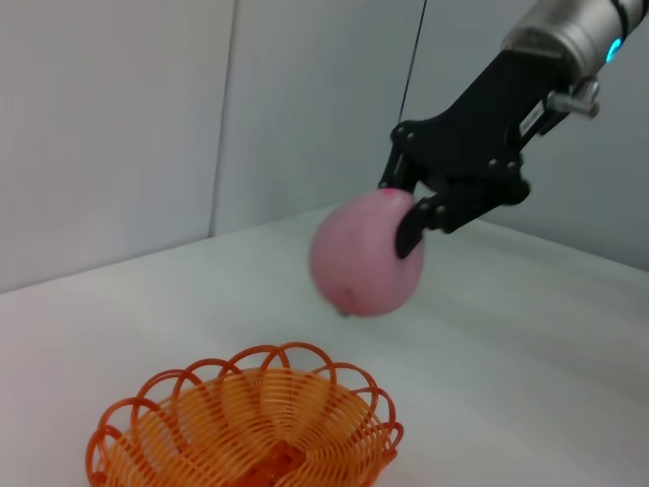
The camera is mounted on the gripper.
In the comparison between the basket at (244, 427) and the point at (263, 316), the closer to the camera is the basket at (244, 427).
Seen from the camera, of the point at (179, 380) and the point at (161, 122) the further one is the point at (161, 122).
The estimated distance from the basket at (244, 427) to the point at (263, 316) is 163 millimetres.
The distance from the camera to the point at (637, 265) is 818 millimetres.
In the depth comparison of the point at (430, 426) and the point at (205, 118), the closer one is the point at (430, 426).
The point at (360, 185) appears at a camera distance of 880 millimetres.
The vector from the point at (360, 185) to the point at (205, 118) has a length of 343 millimetres.
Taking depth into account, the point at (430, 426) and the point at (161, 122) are 337 millimetres apart.
